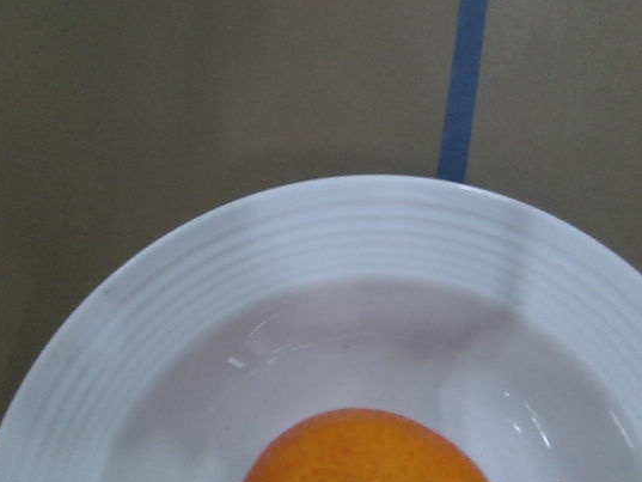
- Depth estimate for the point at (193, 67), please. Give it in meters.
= 0.201
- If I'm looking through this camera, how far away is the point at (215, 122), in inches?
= 7.8
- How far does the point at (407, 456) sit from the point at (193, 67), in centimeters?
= 14.8
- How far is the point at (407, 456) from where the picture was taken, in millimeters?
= 134
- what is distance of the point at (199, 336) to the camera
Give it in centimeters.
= 16.9
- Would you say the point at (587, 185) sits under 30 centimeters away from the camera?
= Yes.
